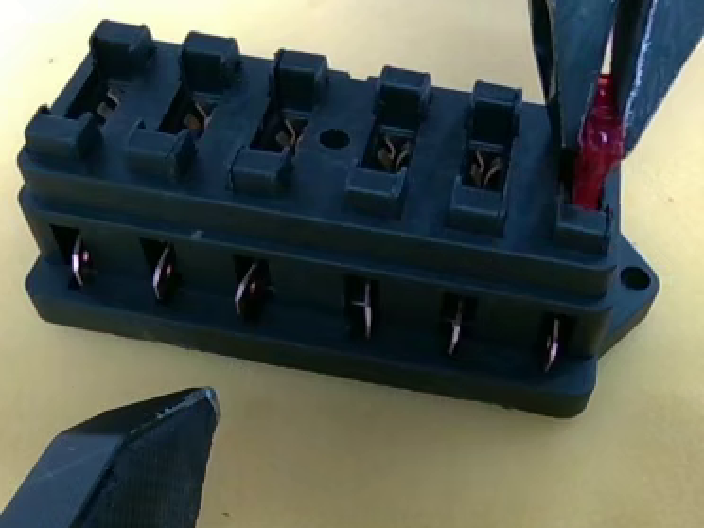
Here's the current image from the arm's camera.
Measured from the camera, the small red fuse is 0.105 m away.
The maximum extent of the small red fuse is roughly 0.018 m.
